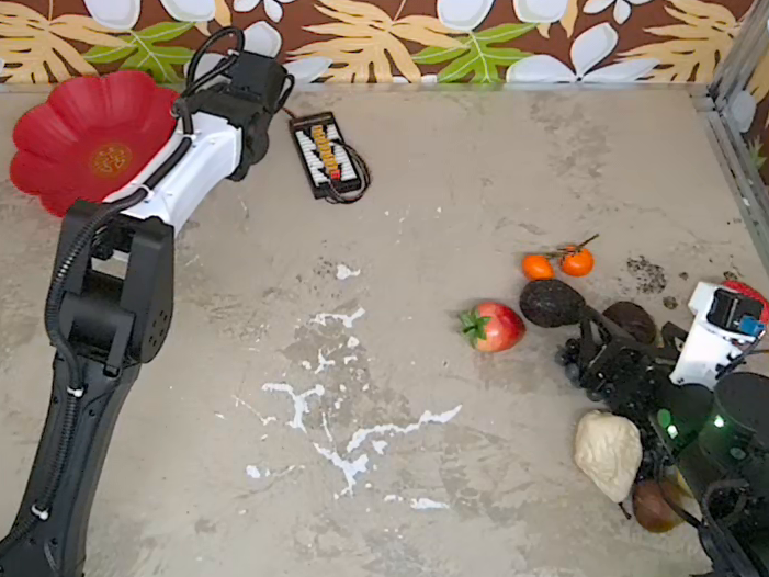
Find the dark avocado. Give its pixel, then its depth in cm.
(550, 303), 94.3 cm
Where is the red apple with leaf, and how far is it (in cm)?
(490, 327), 93.0 cm
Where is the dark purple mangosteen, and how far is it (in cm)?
(630, 316), 93.2 cm
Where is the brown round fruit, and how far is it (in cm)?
(656, 510), 80.4 cm
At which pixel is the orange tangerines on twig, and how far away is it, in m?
(576, 260), 1.012 m
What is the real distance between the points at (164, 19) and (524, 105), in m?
0.554
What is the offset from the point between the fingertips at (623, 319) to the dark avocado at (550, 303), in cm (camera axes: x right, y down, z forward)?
-2.7, 0.8, 14.6
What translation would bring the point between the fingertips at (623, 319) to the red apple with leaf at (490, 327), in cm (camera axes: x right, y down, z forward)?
-10.0, 3.4, 13.2
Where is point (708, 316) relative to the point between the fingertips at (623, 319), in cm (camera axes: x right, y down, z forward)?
2.8, -2.3, -11.0
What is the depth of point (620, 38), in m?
1.200
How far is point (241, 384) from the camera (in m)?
0.931
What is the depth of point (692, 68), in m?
1.246
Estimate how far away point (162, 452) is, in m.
0.900
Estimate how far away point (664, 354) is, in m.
0.704
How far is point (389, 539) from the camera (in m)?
0.829
